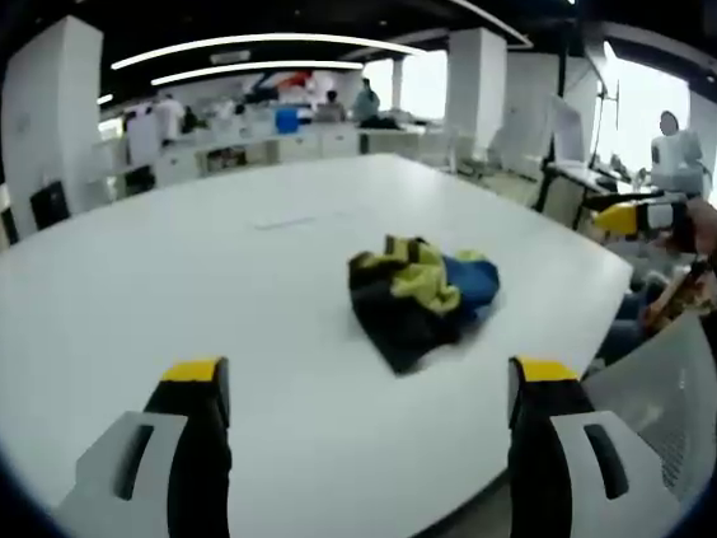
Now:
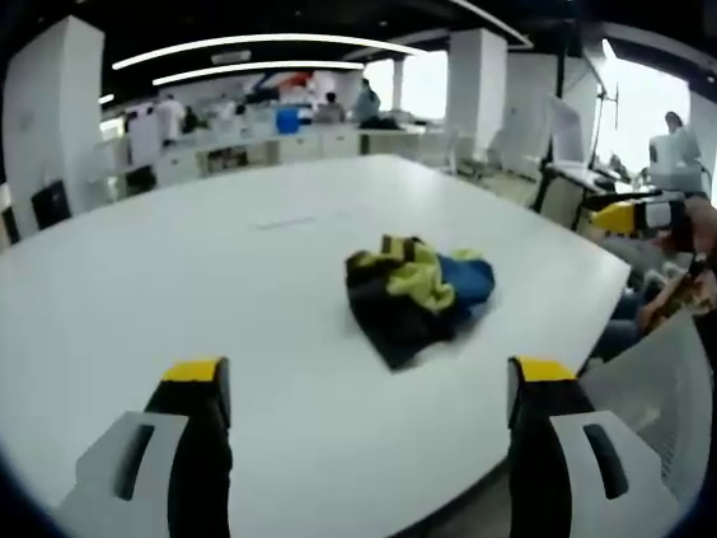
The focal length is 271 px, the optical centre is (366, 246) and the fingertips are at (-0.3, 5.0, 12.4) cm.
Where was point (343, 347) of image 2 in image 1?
[345, 350]
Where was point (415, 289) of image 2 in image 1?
[419, 291]
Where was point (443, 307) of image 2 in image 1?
[448, 309]
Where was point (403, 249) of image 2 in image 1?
[407, 251]
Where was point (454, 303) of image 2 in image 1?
[460, 305]
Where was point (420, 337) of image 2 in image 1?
[425, 340]
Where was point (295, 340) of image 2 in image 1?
[296, 343]
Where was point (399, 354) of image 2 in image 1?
[404, 357]
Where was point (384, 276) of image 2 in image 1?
[388, 278]
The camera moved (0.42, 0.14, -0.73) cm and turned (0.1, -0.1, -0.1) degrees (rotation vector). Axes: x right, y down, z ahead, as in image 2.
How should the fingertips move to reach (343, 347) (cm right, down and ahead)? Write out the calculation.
Same point in image 1: (345, 350)
Lens distortion: small
Corrected for the turn = (345, 350) rotated by (-0.1, 0.1, 0.1) degrees = (345, 350)
Parallax in y = 350 - 347 = 3 px, too small to triangulate
Estimated depth: about 29.5 cm
Right of the camera: about -2.6 cm
Down from the camera: about 11.6 cm
Offset = (right, down, depth) - fingertips = (-2.6, 11.6, 29.5) - (-0.3, 5.0, 12.4) = (-2.3, 6.6, 17.1) cm
Between the fingers? no
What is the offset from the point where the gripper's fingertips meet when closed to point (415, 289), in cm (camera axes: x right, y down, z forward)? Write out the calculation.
Same point in image 1: (419, 291)
Lens distortion: small
Corrected for the turn = (419, 291) rotated by (-0.1, 0.1, 0.1) degrees = (419, 292)
Parallax in x = 419 - 415 = 4 px, too small to triangulate
Estimated depth: about 31.6 cm
Right of the camera = (x - centre x) * depth / focal length = (415 - 366) * 31.6 / 271 = 5.7 cm
Down from the camera = (y - centre y) * depth / focal length = (289 - 246) * 31.6 / 271 = 5.0 cm
Offset = (right, down, depth) - fingertips = (5.7, 5.0, 31.6) - (-0.3, 5.0, 12.4) = (6.0, 0.0, 19.2) cm
Between the fingers? no
